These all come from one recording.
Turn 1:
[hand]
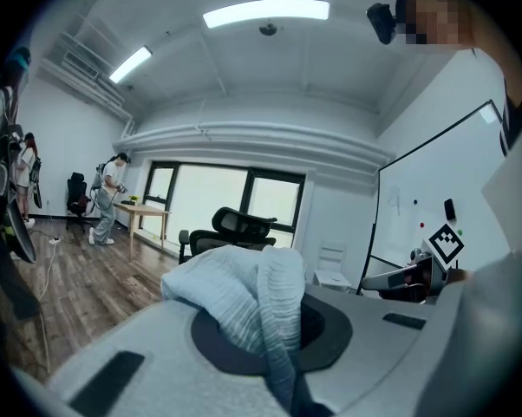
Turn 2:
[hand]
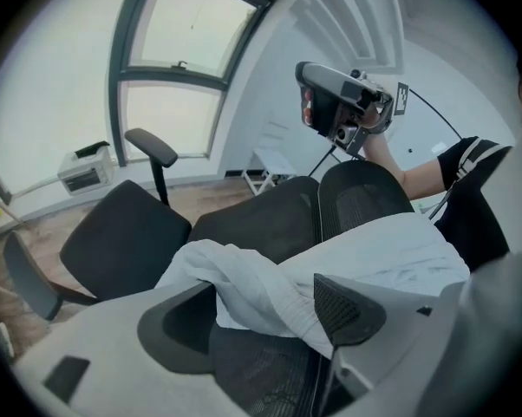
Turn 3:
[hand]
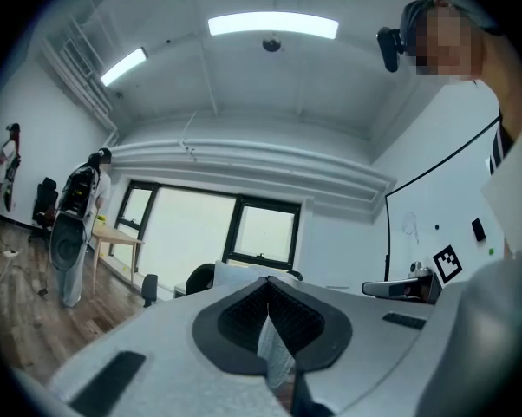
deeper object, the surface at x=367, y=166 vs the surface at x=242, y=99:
surface at x=242, y=99
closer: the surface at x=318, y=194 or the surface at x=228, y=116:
surface at x=318, y=194
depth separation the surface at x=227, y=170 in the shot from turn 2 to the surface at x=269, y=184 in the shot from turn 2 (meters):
0.25
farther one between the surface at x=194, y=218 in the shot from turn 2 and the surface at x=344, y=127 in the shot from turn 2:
surface at x=194, y=218 in the shot from turn 2
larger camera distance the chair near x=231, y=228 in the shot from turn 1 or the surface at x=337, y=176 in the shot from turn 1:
surface at x=337, y=176 in the shot from turn 1
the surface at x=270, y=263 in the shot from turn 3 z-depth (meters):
1.63
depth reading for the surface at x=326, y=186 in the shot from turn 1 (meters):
1.70
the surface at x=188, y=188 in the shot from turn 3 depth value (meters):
2.05
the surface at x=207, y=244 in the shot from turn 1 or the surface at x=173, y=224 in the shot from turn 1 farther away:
surface at x=173, y=224 in the shot from turn 1
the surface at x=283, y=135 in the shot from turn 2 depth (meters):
1.39
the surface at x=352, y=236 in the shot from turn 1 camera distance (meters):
1.57
